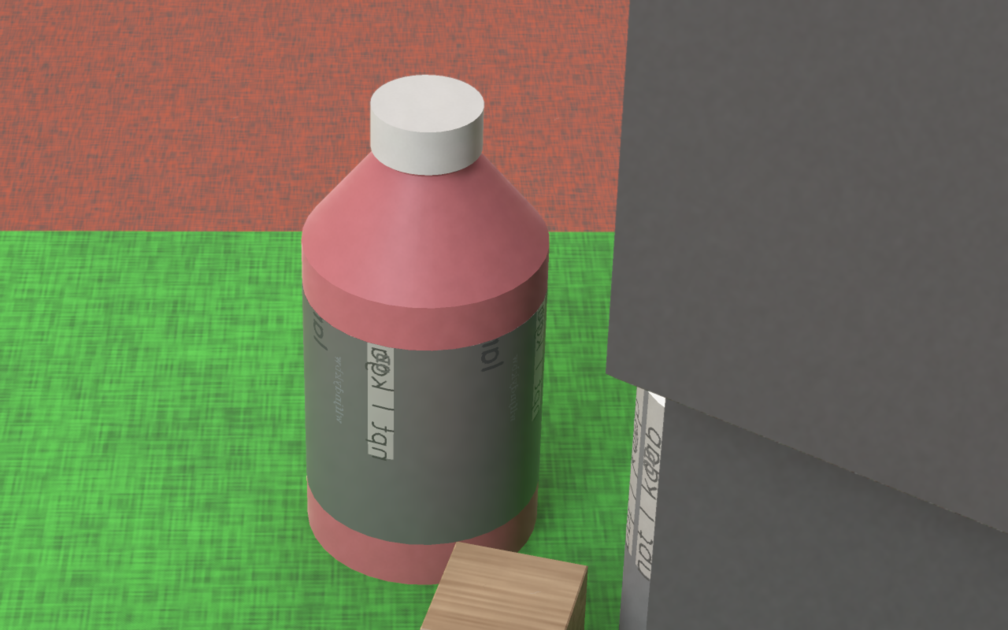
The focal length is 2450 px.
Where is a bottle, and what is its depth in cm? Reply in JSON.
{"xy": [423, 343], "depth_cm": 64.9}
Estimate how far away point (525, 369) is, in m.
0.672
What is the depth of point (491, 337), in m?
0.654
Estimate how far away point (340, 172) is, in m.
2.389
